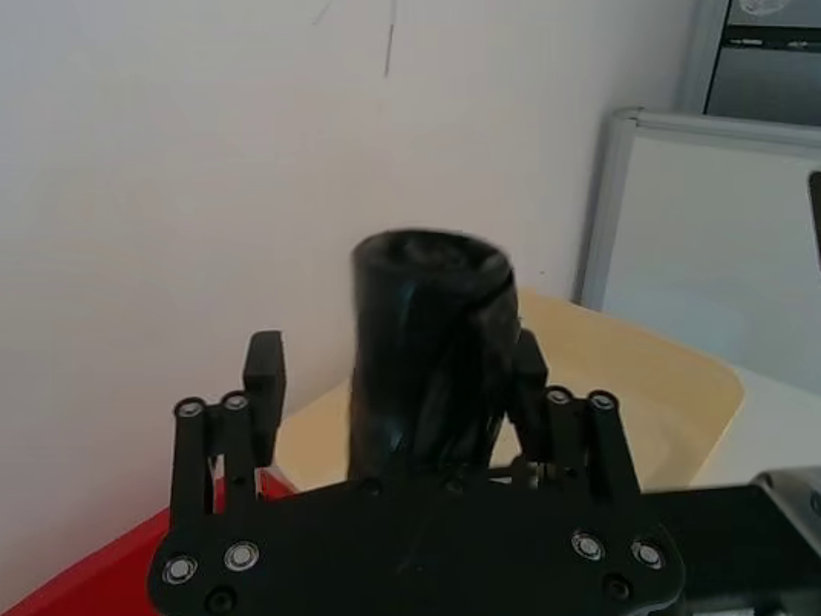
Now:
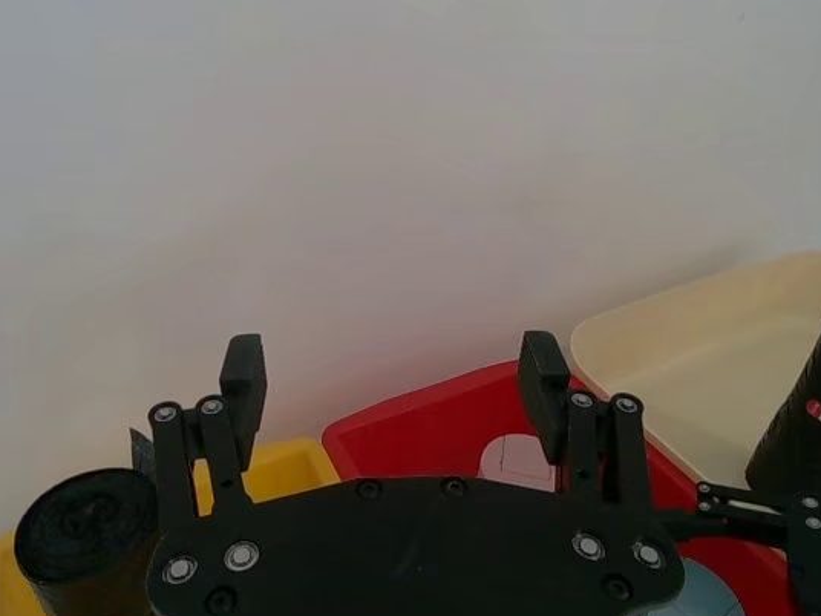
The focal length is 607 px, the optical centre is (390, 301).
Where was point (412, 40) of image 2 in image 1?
[8, 183]
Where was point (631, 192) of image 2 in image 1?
[321, 277]
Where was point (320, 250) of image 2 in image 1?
out of view
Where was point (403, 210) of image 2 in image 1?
[54, 354]
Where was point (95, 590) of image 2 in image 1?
out of view
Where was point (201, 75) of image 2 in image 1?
out of view
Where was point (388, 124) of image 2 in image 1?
[4, 272]
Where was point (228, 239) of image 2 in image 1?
out of view
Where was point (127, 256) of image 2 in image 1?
out of view
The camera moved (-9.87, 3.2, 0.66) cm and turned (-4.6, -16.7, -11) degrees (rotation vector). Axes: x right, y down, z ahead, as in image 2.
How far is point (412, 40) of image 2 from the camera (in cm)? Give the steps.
In image 1: (8, 183)
Lens distortion: small
Without the rotation = (8, 183) rotated by (4.6, 16.7, 11) degrees = (245, 100)
Parallax in x = 245 - 412 = -167 px
Pixels from centre = 245 - 390 = -145 px
Depth = (focal length * move right - pixels from centre * move ahead) / parallax = (607 * (-9.87) - (-145) * 0.66) / (-167) = (-5991.09 - (-95.7)) / (-167) = -5895.39 / (-167) = 35.3 cm
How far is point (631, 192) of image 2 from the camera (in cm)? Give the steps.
In image 1: (321, 277)
Lens distortion: small
Without the rotation = (321, 277) rotated by (4.6, 16.7, 11) degrees = (509, 232)
Parallax in x = 509 - 631 = -122 px
Pixels from centre = 509 - 390 = 119 px
Depth = (focal length * move right - pixels from centre * move ahead) / parallax = (607 * (-9.87) - 119 * 0.66) / (-122) = (-5991.09 - 78.54) / (-122) = -6069.63 / (-122) = 49.8 cm
